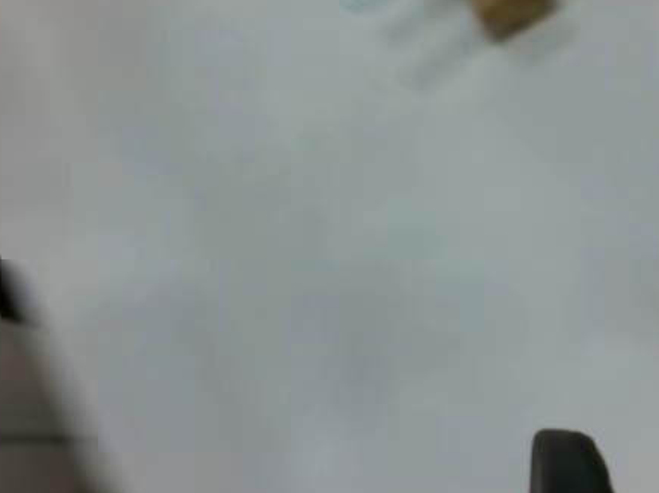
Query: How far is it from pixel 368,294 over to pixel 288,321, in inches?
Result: 1.6
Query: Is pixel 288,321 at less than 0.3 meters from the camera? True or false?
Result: False
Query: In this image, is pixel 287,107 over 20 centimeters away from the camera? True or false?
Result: True
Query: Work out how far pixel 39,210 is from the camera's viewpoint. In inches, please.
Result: 19.5
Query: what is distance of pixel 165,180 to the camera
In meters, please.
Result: 0.466
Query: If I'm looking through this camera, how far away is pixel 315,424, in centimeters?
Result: 39.4
